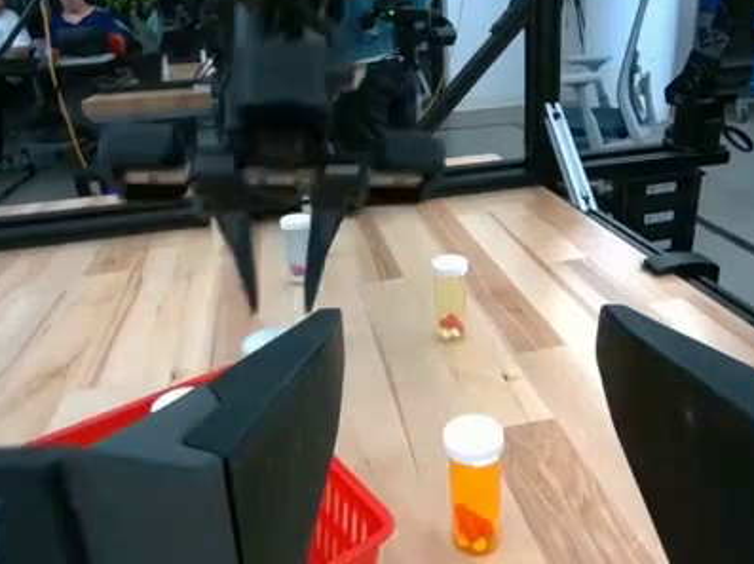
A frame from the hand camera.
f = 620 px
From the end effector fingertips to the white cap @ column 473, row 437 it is eighteen centimetres.
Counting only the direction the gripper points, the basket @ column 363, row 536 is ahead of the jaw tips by nine centimetres.
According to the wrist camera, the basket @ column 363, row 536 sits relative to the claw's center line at fourteen centimetres down.
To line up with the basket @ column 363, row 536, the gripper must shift left.
